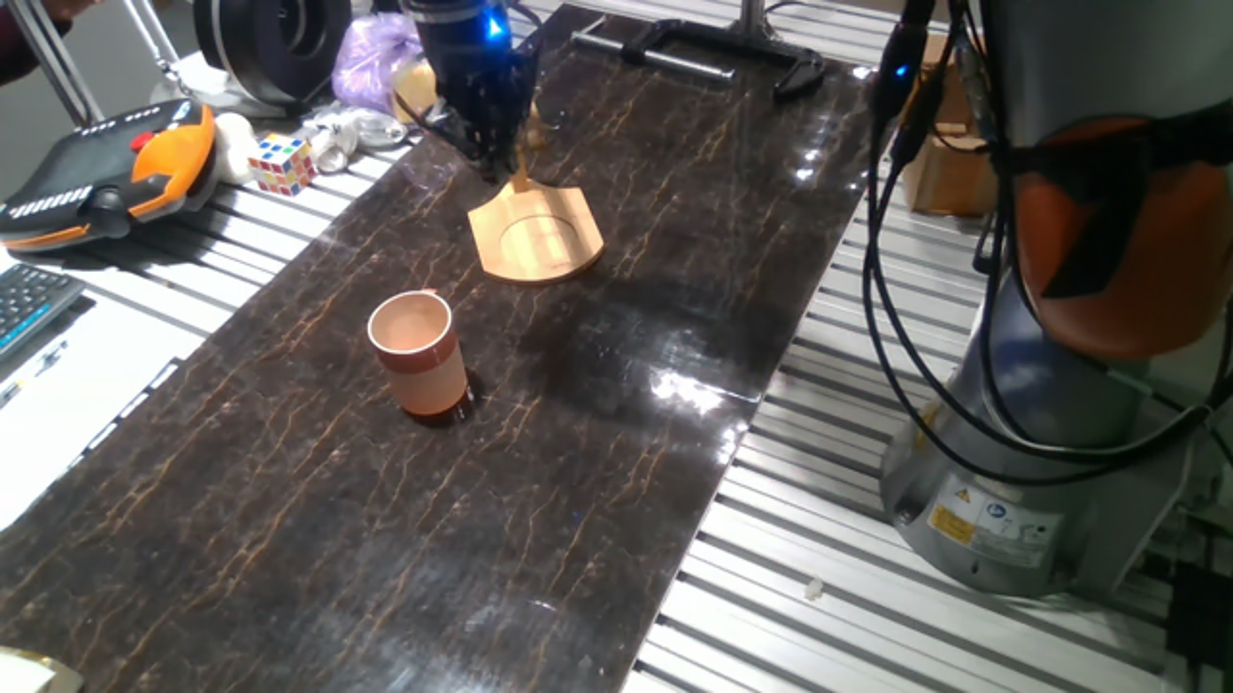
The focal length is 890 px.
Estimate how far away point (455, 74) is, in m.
0.72
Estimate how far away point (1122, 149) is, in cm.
45.1
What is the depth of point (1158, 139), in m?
0.44
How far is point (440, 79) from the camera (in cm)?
73.0
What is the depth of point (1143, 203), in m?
0.45
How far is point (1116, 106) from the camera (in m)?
0.45
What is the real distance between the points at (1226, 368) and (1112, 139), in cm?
15.0
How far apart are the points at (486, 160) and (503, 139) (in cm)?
2.9
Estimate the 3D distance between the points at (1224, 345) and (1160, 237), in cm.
7.7
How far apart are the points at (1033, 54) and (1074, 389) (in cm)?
20.0
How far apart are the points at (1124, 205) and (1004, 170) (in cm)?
7.1
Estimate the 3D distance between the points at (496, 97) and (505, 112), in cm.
1.7
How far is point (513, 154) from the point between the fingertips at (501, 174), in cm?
2.4
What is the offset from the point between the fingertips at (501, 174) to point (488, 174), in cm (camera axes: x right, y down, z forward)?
-0.9, 0.5, -2.4
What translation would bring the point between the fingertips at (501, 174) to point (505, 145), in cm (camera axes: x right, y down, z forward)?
0.6, -2.4, -1.6
